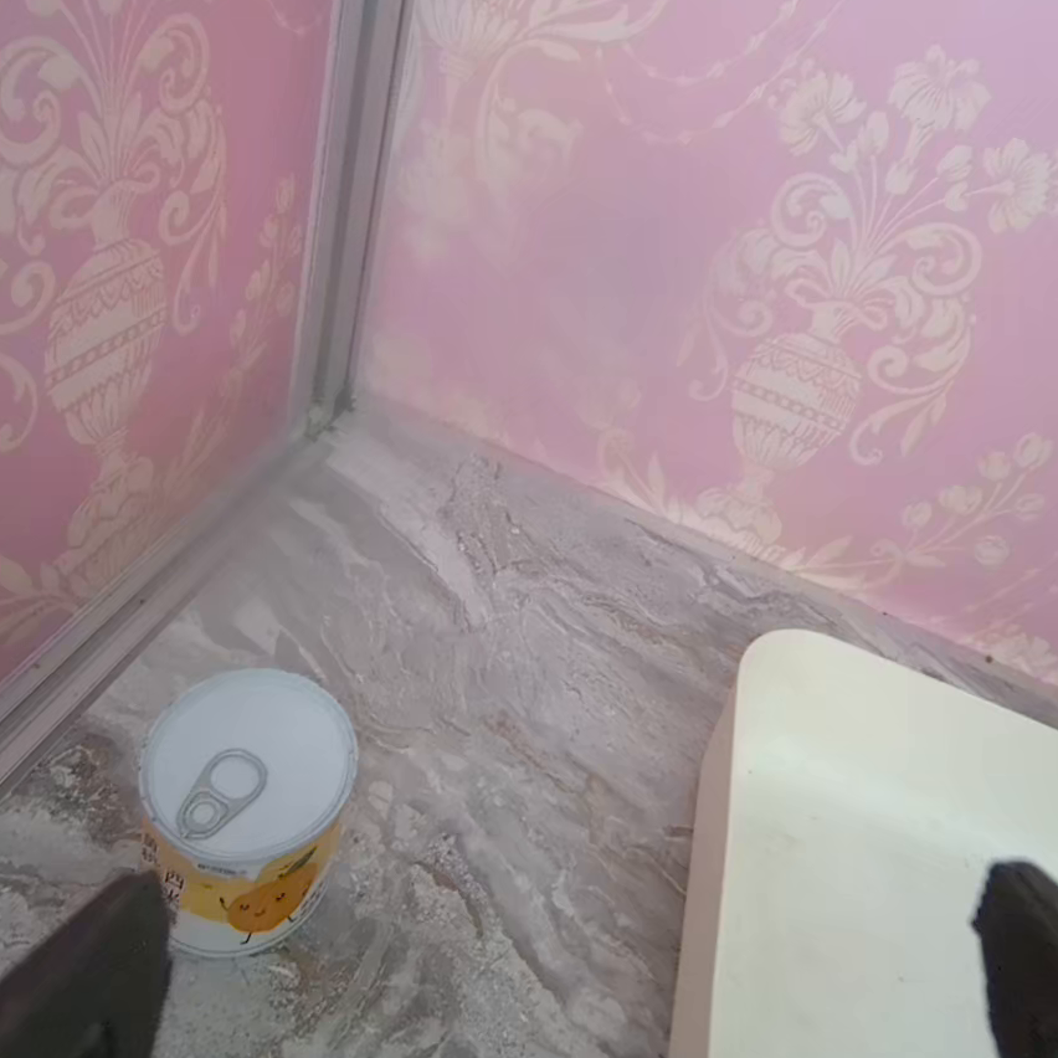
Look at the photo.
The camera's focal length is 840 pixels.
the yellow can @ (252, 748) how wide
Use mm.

roughly 65 millimeters

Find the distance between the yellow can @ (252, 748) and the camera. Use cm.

Its depth is about 31.0 centimeters.

